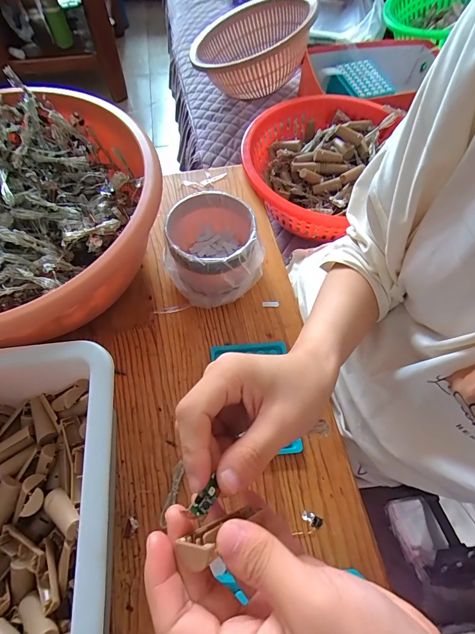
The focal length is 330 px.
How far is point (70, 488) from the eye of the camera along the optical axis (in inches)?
10.97

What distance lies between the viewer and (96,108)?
0.419 meters

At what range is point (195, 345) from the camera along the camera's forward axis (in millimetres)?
424

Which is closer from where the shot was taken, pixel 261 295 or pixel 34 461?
pixel 34 461

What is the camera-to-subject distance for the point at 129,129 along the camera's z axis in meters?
0.398

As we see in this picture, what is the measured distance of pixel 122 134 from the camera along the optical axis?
1.346 feet

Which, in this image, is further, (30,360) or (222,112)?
(222,112)

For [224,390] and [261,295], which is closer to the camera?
[224,390]

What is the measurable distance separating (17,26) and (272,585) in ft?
6.465

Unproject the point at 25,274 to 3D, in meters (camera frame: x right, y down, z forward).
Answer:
(-0.224, -0.044, 0.344)

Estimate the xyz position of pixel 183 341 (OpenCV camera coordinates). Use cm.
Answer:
(-7.0, 3.2, 42.9)

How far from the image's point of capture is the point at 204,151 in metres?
0.767

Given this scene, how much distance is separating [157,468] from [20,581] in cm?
13.9

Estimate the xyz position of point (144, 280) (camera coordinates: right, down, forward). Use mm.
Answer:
(-133, -52, 467)

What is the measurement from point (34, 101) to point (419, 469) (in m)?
0.591

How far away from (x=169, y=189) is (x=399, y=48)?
0.689 m

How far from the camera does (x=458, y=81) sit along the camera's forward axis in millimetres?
196

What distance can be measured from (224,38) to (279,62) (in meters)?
0.263

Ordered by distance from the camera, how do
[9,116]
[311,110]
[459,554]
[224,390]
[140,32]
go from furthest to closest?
[140,32] > [311,110] > [9,116] > [459,554] > [224,390]

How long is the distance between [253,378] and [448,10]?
1.196m

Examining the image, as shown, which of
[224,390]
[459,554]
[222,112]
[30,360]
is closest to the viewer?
[224,390]

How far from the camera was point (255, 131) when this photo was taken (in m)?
0.603

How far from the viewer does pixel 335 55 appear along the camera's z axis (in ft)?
2.423
